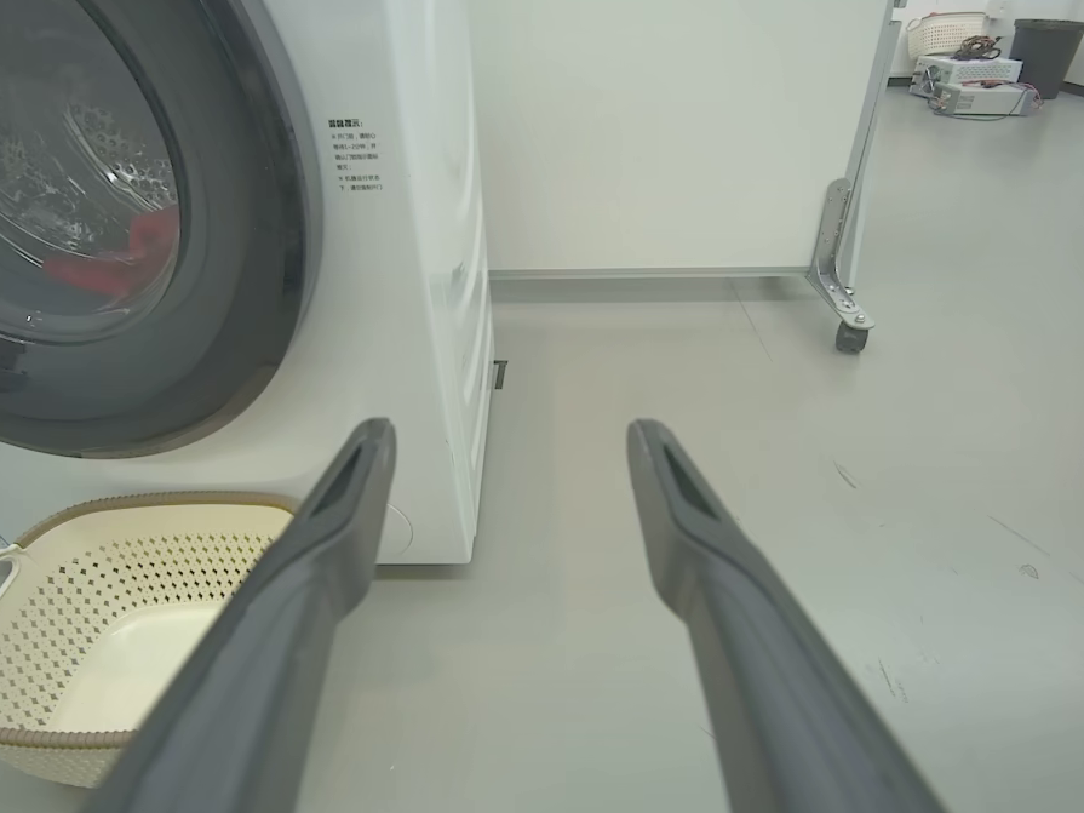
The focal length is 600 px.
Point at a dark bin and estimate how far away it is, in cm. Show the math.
Position in the image: (1050, 52)
Opposite edges: (1014, 36), (1070, 63)
Span in the image = √((1070 − 1014)² + (63 − 36)²) = 62 px
Physical span ≈ 20.8 cm
Depth = focal length × physical span / span in the image = 600 × 20.8 / 62 = 201.3 cm
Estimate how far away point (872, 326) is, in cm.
84.6
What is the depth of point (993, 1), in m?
2.086
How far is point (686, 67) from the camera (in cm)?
80.1
